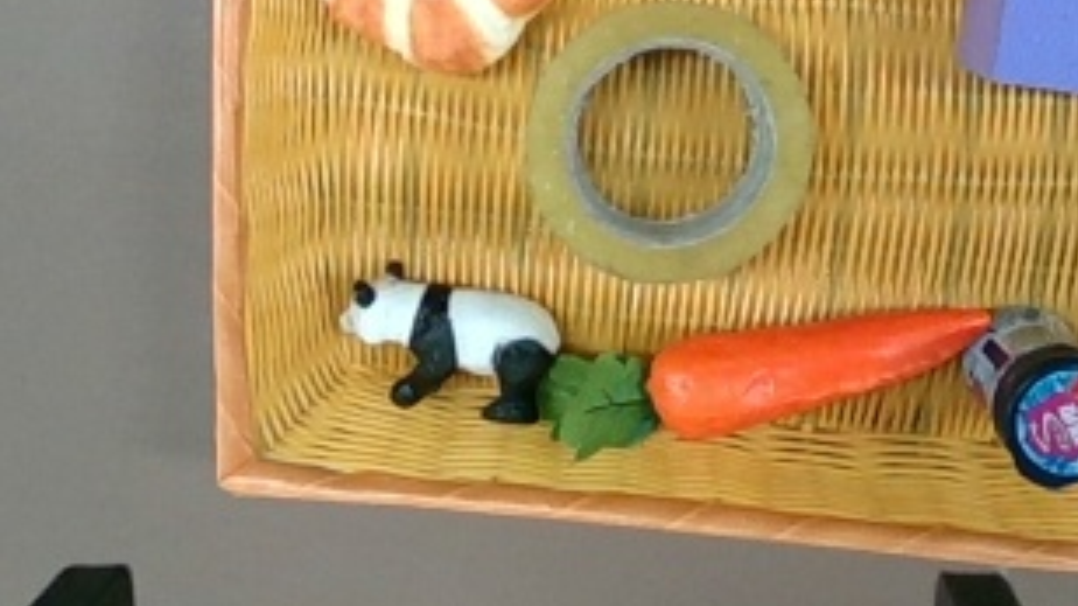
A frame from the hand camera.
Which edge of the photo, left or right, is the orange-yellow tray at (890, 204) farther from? Left
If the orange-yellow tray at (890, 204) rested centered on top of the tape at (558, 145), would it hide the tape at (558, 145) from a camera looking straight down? Yes
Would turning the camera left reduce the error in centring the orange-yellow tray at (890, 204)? No
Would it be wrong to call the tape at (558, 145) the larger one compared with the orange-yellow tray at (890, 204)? Yes
